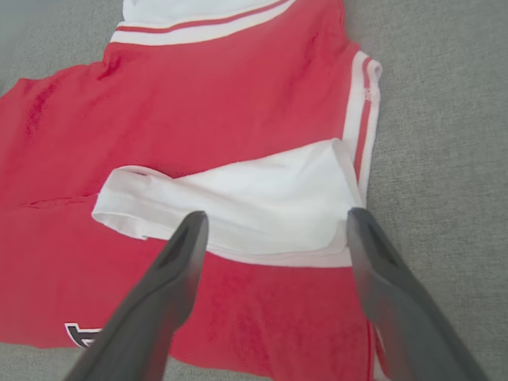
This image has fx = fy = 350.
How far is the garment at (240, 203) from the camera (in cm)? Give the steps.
Physical size ≈ 13.0 cm
Opposite edges: (96, 203), (361, 203)
Size in the image = 361 - 96 = 265 px
Distance from the camera = focal length * physical size / size in the image = 350 * 13.0 / 265 = 17.2 cm
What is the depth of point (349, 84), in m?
0.172
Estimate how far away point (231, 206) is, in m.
0.171
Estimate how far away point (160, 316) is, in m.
0.073
